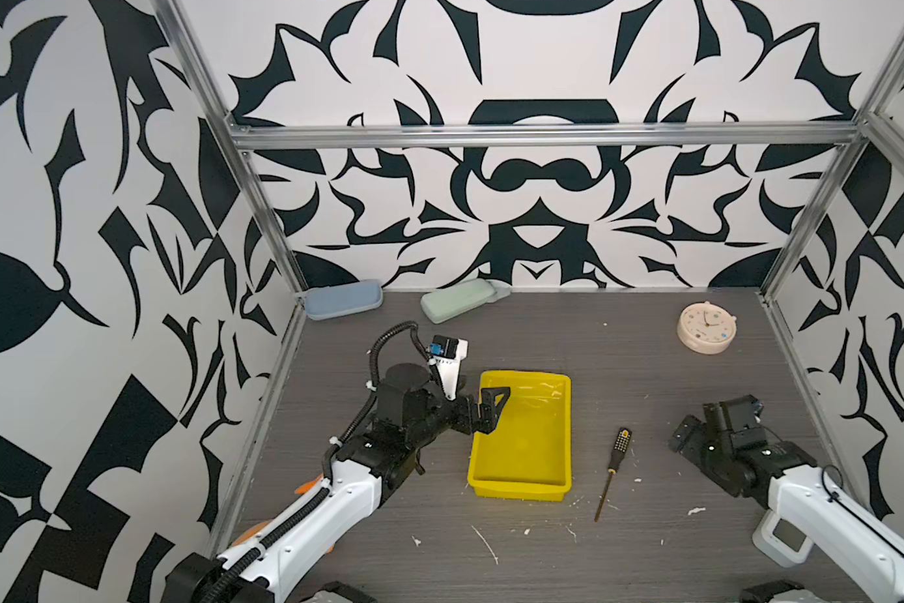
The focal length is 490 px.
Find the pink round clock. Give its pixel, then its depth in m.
(708, 327), 1.129 m
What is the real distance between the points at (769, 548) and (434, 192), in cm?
93.1
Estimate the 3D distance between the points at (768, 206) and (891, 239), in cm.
26.7
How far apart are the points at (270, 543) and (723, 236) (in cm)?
110.2
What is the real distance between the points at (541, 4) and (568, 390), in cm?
66.3
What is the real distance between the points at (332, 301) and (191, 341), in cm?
35.2
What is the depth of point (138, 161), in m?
0.742
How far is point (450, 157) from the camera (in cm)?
100.6
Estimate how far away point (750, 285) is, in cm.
127.3
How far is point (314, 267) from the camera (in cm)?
122.1
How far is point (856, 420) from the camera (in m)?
0.966
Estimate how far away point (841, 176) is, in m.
1.005
